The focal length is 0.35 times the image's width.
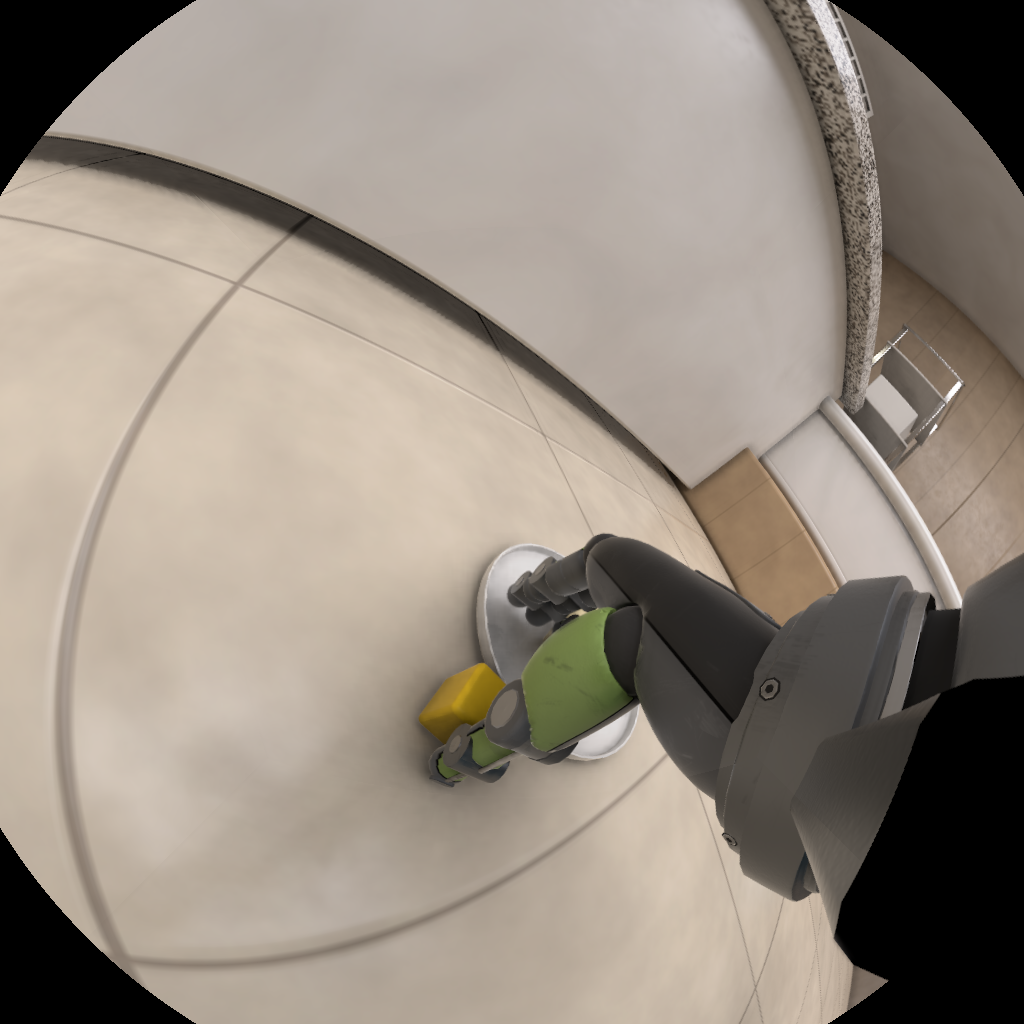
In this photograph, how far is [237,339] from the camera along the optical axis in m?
0.175

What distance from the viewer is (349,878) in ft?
0.230

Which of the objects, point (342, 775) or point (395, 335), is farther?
point (395, 335)

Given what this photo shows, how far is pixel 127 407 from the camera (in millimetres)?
98

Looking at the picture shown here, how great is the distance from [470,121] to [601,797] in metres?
0.660

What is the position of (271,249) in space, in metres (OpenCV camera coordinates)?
(-0.267, -0.291, 0.264)

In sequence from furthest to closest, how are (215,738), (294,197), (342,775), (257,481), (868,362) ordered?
(868,362) → (294,197) → (257,481) → (342,775) → (215,738)

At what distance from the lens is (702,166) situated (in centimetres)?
32.8

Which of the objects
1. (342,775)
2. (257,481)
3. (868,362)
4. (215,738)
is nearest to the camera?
(215,738)

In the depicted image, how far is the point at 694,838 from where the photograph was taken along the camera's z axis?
0.192m

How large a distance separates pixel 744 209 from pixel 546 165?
0.391 metres

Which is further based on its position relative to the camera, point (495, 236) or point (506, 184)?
point (495, 236)

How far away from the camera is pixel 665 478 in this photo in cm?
118.7

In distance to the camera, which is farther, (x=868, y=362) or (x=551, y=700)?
(x=868, y=362)

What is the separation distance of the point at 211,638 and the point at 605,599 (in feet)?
0.453

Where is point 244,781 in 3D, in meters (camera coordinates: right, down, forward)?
(-0.088, 0.089, 0.072)

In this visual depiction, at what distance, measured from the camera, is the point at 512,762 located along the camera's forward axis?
15.2 cm

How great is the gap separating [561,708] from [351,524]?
140 millimetres

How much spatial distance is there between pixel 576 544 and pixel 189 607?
12.39 inches

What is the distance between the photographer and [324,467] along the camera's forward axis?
0.596ft

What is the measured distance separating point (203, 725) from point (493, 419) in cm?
36.7

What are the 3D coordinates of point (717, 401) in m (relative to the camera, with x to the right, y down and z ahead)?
(0.557, -0.299, 0.844)

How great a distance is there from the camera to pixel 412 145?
0.860 feet
